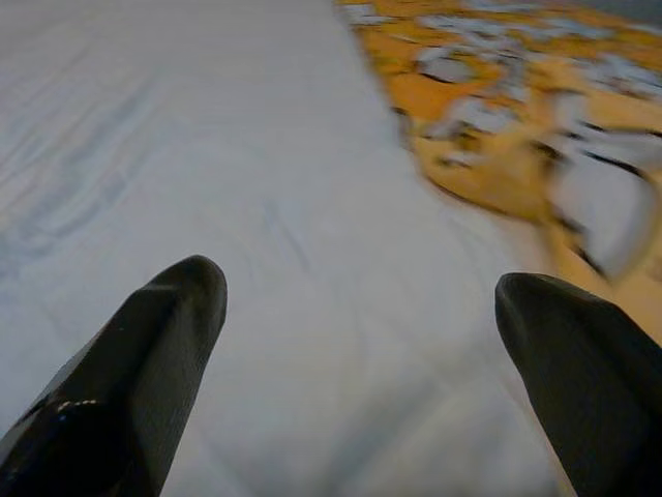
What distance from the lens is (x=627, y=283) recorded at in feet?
0.828

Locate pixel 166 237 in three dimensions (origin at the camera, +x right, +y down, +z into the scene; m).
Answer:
(-0.108, -0.005, 0.275)

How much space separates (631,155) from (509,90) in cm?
23.1

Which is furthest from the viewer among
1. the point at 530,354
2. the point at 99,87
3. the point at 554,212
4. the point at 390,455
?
the point at 99,87

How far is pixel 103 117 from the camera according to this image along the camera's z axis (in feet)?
1.283

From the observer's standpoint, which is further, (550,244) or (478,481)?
(550,244)

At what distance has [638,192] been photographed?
0.929 feet

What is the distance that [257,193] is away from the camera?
0.321 meters

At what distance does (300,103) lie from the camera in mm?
458

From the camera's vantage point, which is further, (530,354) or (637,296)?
(637,296)

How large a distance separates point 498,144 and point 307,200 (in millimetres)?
155

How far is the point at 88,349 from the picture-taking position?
64 mm

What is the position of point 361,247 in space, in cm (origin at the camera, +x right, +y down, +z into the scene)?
(2.2, 0.2, 28.5)

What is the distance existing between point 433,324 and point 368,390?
5.7 cm

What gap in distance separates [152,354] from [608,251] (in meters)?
0.284

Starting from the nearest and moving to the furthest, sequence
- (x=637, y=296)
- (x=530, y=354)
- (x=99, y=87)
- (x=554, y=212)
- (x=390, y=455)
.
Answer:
(x=530, y=354)
(x=390, y=455)
(x=637, y=296)
(x=554, y=212)
(x=99, y=87)

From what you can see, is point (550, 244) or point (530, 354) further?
point (550, 244)

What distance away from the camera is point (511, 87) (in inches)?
20.02

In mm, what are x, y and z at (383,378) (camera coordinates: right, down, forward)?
(29, 71, 222)

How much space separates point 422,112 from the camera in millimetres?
446

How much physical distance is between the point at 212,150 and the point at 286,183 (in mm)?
80

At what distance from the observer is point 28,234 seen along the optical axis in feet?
0.867

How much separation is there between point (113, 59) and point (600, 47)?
0.812 metres
